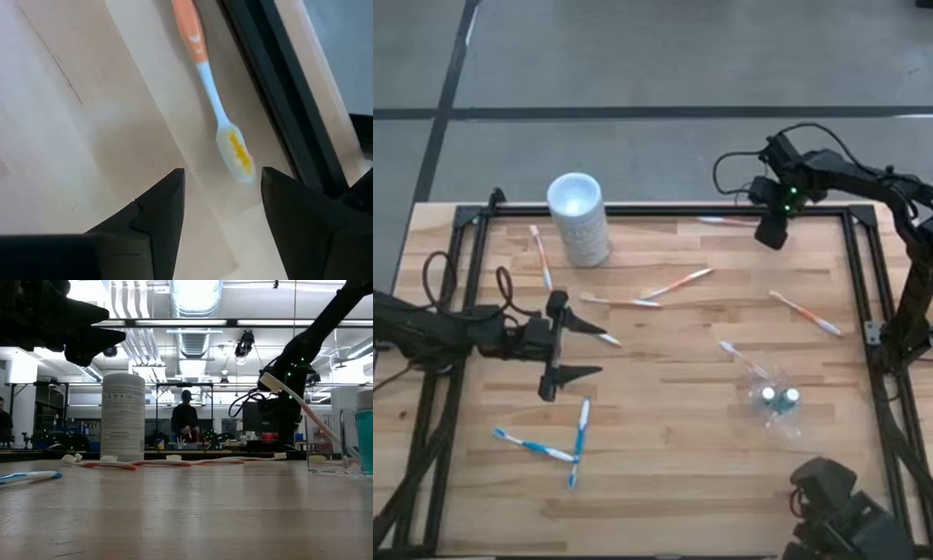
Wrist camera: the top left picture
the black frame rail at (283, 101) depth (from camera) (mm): 131
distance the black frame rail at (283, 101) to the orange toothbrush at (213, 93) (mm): 38
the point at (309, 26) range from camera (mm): 135
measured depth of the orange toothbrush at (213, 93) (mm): 142
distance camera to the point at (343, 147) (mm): 141
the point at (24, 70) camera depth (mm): 142
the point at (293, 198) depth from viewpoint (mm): 75
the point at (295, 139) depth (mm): 134
